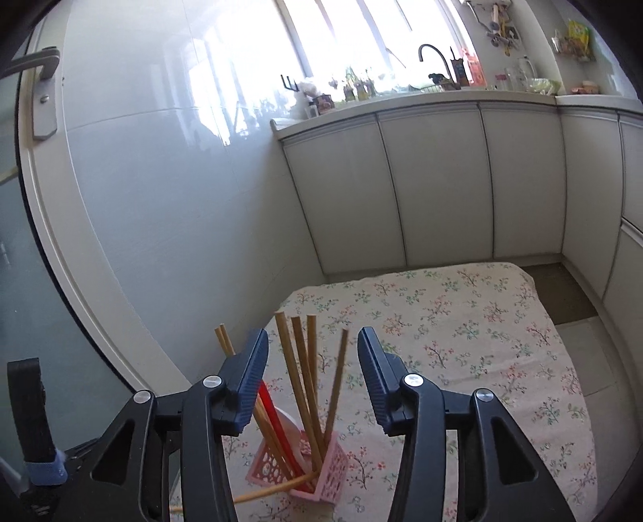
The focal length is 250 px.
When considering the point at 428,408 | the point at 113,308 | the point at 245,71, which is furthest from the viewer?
the point at 245,71

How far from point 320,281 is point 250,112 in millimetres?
812

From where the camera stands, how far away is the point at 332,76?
1.178 meters

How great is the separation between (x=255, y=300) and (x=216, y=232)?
0.244 metres

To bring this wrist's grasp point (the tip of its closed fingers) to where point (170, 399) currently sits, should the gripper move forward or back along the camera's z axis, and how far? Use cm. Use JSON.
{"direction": "back", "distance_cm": 6.0}

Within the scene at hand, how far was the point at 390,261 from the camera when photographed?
105.3cm

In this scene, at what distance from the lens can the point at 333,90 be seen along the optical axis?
1212 millimetres

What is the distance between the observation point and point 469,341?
35.1 cm

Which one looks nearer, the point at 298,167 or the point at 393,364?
the point at 393,364

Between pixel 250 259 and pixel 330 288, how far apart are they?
10.68 inches

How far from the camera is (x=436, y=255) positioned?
96.1 cm

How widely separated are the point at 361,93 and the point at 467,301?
134.7cm

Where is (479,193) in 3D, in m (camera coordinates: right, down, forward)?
(0.641, -0.301, 0.763)

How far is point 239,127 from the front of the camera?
0.695m

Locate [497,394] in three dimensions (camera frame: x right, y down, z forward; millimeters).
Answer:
(264, 177, 248)

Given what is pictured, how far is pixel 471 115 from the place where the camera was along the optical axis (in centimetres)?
62.4

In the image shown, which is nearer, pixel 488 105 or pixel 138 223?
pixel 138 223

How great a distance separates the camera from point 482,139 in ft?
2.138

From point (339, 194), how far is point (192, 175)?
60.5cm

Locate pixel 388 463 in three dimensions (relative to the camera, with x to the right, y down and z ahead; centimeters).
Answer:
(9.4, 24.0, 22.9)

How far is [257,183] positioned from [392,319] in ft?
2.016

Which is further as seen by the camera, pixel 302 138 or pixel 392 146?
pixel 302 138

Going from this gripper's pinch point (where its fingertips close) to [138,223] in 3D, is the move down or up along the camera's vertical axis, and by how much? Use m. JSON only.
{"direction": "up", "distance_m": 0.133}

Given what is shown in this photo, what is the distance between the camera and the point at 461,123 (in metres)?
0.656

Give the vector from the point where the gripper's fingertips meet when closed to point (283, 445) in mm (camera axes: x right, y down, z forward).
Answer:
(-31, 139, 73)

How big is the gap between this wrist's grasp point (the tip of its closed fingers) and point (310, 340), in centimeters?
7.6

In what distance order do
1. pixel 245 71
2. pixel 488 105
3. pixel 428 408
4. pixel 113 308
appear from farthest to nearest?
pixel 245 71, pixel 488 105, pixel 113 308, pixel 428 408
